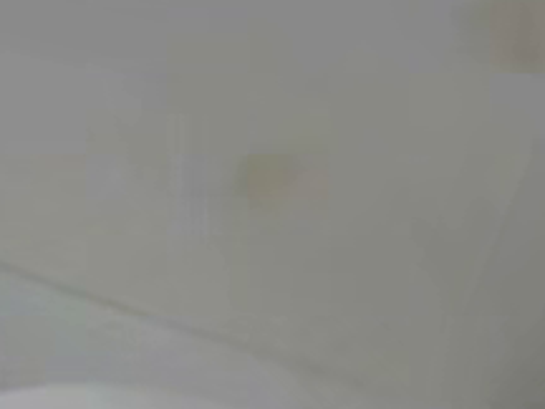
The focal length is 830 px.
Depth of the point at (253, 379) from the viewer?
63.3 centimetres
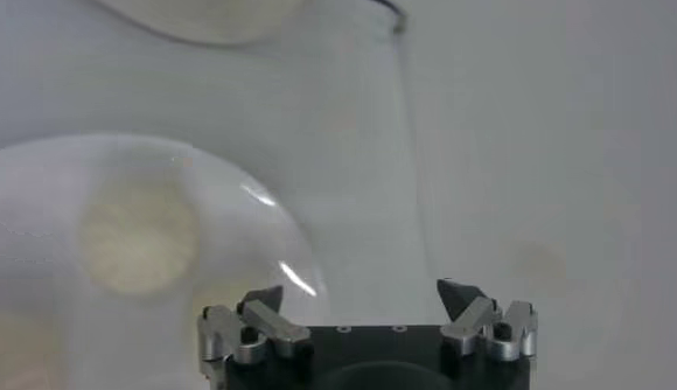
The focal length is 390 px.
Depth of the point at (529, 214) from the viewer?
42.1 centimetres
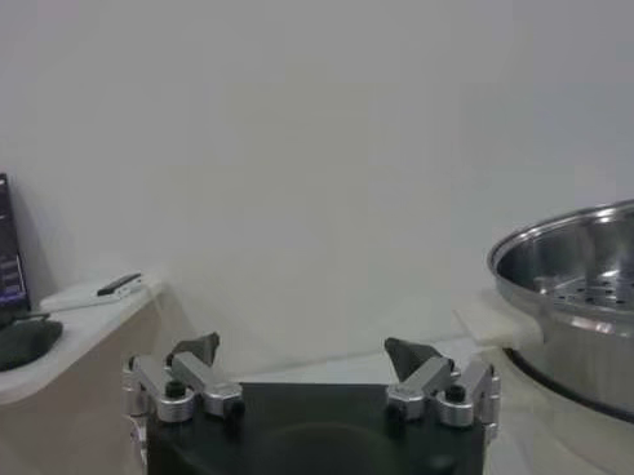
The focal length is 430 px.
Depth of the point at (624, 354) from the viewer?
26.8 centimetres
